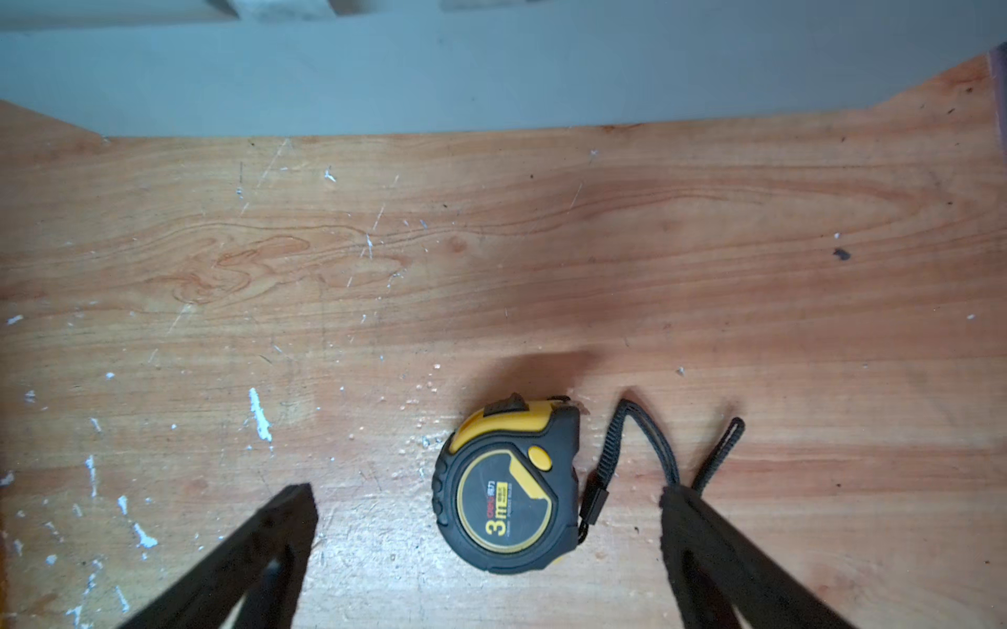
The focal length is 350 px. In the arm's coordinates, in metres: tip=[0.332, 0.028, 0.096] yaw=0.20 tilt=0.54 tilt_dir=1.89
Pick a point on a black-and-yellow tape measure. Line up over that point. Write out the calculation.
Black-and-yellow tape measure: at (510, 507)
Where the gripper would land: (503, 448)
Gap right in the image ≈ 0.003 m
Gap up in the image ≈ -0.022 m
Image right, in the arm's axes = (cos(yaw), sin(yaw)) = (cos(0.20), sin(0.20)) = (0.980, 0.199)
Image up, in the arm's axes = (-sin(yaw), cos(yaw)) = (-0.199, 0.980)
Move = gap right × image right + gap up × image up = 0.003 × (0.980, 0.199) + (-0.022) × (-0.199, 0.980) = (0.007, -0.021) m
New position = tip + move = (0.332, 0.028) + (0.007, -0.021) = (0.339, 0.007) m
Length of the move = √(0.007² + (-0.021)²) = 0.022 m
Lined up before moving (within 0.02 m)? 0.022 ≥ 0.02, so no
